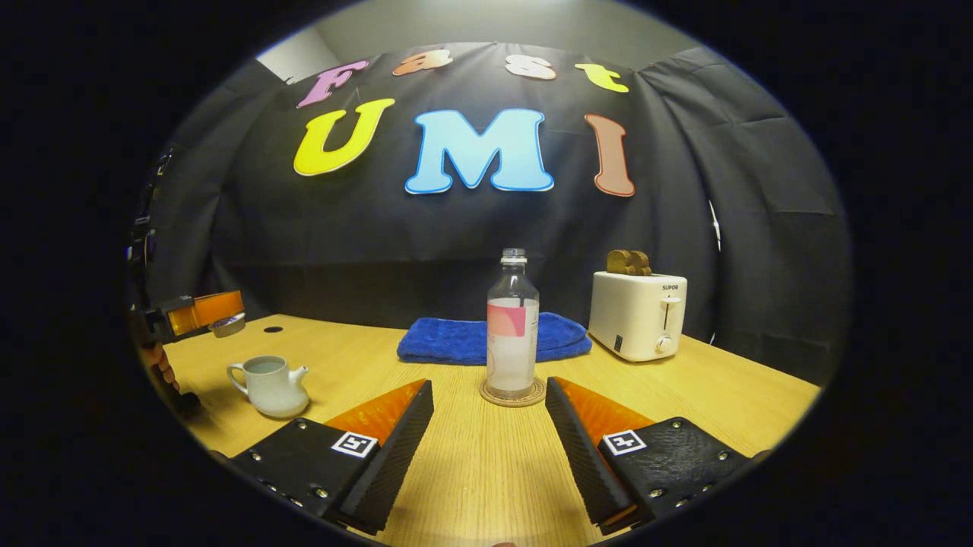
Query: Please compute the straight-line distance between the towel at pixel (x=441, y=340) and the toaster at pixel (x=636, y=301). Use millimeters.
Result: Going straight from the towel at pixel (x=441, y=340) to the toaster at pixel (x=636, y=301) covers 340 millimeters.
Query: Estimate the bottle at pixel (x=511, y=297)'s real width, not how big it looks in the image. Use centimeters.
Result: The bottle at pixel (x=511, y=297) measures 5.5 centimeters across.
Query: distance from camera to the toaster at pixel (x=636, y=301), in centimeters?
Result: Measured from the camera, the toaster at pixel (x=636, y=301) is 33.1 centimeters away.
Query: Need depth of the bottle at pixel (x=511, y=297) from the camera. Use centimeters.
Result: Seen from the camera, the bottle at pixel (x=511, y=297) lies at a depth of 25.1 centimeters.
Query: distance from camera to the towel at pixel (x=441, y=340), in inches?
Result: The estimated depth of the towel at pixel (x=441, y=340) from the camera is 16.1 inches.
